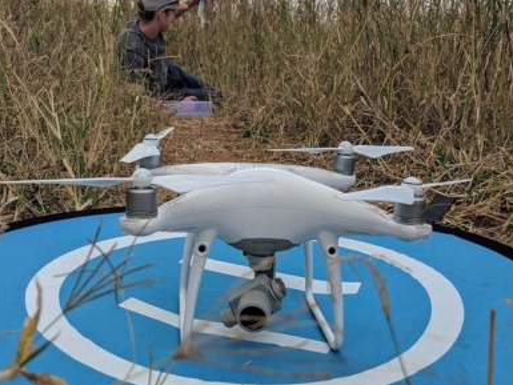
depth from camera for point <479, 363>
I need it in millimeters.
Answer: 926 mm
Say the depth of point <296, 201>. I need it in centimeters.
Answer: 87.2 cm
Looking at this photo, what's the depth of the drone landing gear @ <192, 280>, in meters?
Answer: 0.897 m
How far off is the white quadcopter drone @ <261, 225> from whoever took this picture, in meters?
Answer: 0.878 m
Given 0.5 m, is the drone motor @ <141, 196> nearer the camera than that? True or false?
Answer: false
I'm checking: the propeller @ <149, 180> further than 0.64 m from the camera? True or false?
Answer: true
